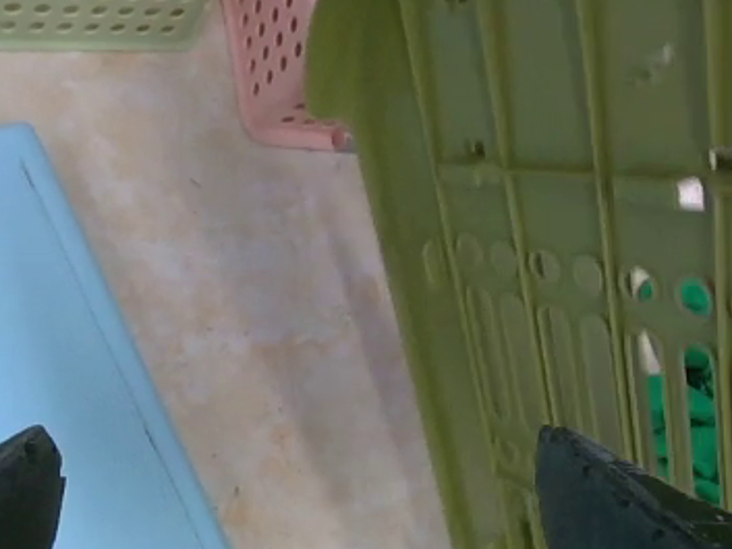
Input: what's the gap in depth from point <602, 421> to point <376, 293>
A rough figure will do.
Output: The gap is 10 in.
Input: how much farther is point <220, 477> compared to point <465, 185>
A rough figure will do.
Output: Point <220, 477> is 6 in farther back.
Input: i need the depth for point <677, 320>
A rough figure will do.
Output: Somewhere near 9 in.
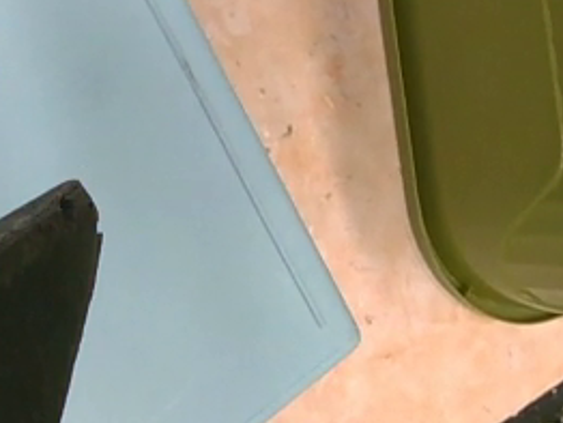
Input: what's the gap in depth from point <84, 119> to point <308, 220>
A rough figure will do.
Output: The gap is 5 in.
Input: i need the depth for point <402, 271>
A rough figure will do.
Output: Somewhere near 17 in.
